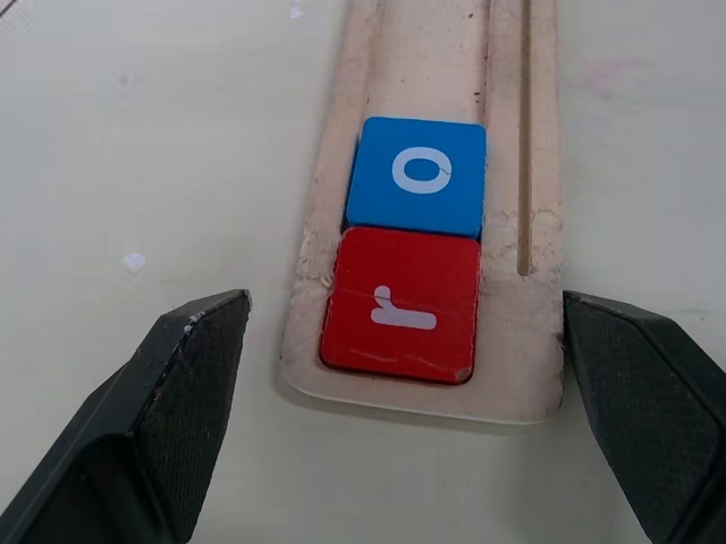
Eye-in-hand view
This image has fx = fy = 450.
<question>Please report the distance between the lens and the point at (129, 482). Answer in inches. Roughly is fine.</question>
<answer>about 2 in</answer>
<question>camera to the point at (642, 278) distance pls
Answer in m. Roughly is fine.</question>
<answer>about 0.10 m</answer>
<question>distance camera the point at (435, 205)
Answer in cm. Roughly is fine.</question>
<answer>about 10 cm</answer>
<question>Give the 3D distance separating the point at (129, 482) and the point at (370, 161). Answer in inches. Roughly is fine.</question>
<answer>about 3 in</answer>
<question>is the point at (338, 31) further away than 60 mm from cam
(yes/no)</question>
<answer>yes</answer>
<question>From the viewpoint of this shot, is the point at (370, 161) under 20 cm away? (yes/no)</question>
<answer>yes</answer>
